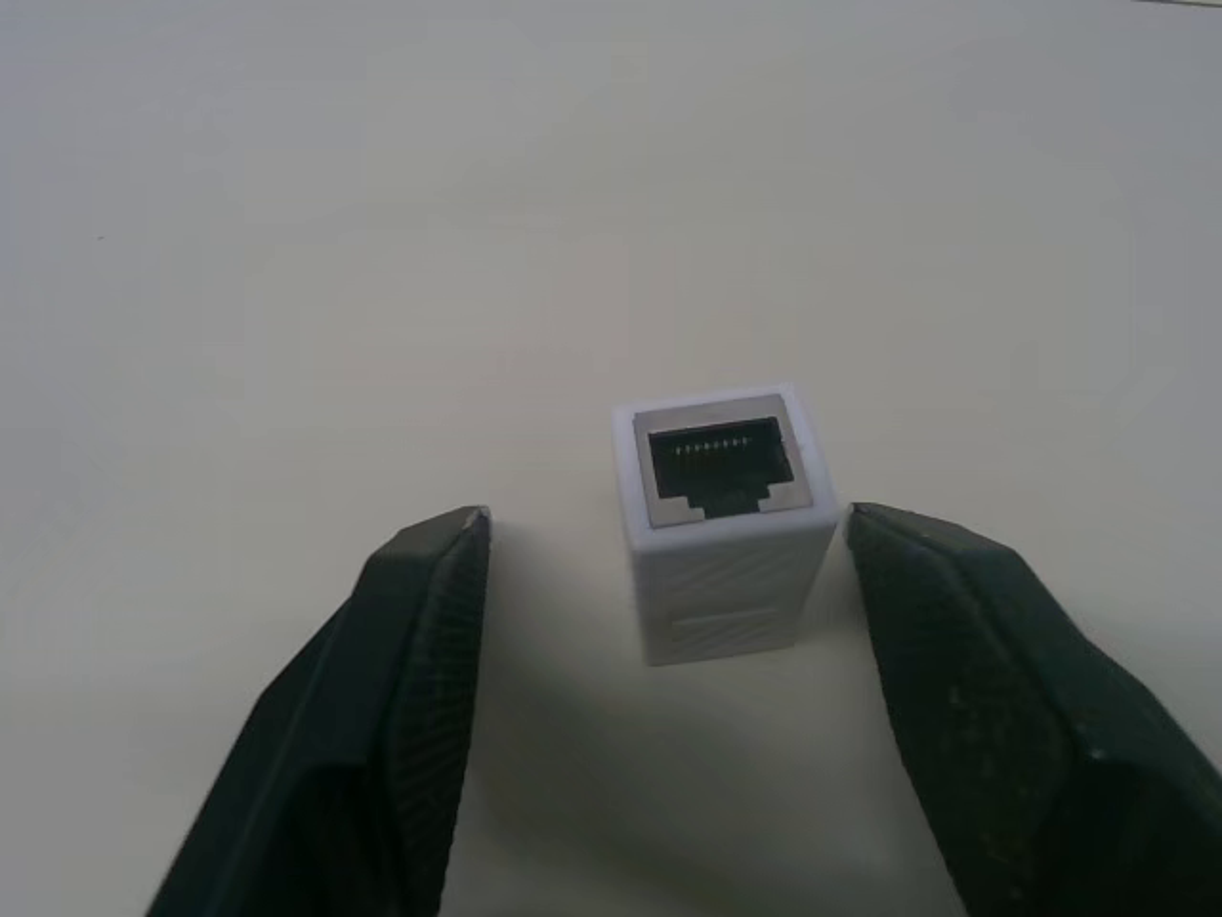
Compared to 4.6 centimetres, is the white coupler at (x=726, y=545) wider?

No.

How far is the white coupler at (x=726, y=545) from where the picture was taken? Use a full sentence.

The depth of the white coupler at (x=726, y=545) is 8.1 centimetres.

